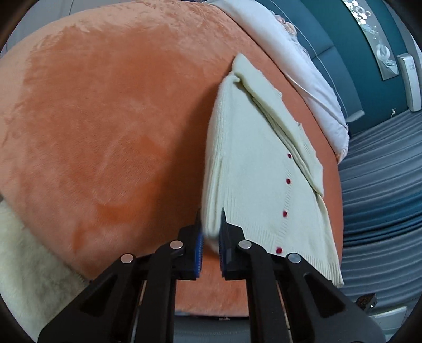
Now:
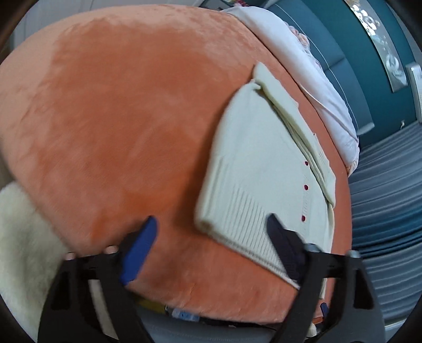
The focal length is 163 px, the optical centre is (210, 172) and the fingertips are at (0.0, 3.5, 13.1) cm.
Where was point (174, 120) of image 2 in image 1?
[140, 128]
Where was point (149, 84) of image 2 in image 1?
[115, 93]
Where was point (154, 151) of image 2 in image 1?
[121, 162]
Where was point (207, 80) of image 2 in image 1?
[178, 79]
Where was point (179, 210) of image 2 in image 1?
[149, 218]
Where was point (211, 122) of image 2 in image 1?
[180, 125]
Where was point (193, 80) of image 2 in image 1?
[162, 82]
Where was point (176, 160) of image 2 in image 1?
[143, 169]
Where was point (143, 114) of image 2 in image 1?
[109, 126]
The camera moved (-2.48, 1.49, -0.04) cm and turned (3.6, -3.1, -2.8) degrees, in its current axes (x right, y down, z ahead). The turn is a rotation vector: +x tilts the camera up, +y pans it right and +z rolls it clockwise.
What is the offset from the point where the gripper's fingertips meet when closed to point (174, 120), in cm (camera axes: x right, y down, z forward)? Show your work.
In image 1: (140, 128)
Lens distortion: too large to triangulate
Depth by eye ≈ 16.3 cm
Right of the camera ≈ -3.9 cm
Down from the camera ≈ -5.5 cm
From the fingertips = (right, down, depth) - fingertips = (-3.9, -5.5, 16.3) - (0.0, 3.5, 13.1) = (-3.9, -9.0, 3.2) cm
Would the fingertips close on that exact spot? no
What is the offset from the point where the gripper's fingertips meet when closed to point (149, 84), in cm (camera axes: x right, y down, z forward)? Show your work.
In image 1: (115, 93)
Lens distortion: too large to triangulate
Depth by eye ≈ 15.4 cm
Right of the camera ≈ -6.9 cm
Down from the camera ≈ -9.8 cm
From the fingertips = (right, down, depth) - fingertips = (-6.9, -9.8, 15.4) - (0.0, 3.5, 13.1) = (-6.9, -13.3, 2.3) cm
Would the fingertips close on that exact spot? no
